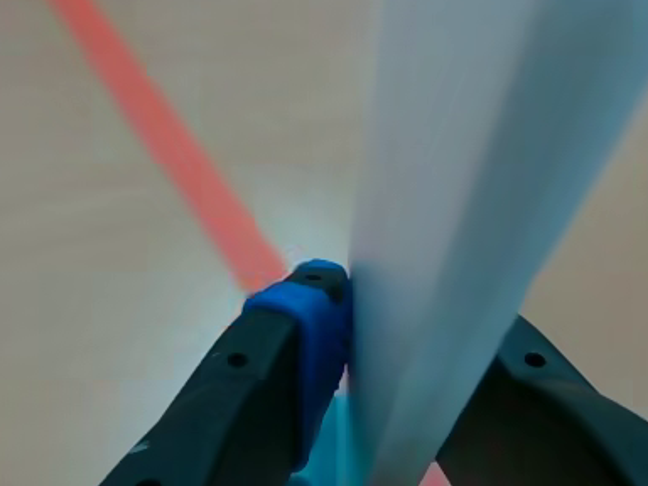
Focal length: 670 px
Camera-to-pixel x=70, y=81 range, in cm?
29.6

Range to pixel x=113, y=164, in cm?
26.5

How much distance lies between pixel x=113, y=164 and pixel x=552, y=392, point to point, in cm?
21.7

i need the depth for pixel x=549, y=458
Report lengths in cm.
8.5

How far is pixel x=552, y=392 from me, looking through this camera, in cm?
8.7

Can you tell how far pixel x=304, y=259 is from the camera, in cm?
24.8

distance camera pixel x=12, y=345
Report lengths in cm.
20.3

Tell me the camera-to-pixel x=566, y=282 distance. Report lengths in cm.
26.4

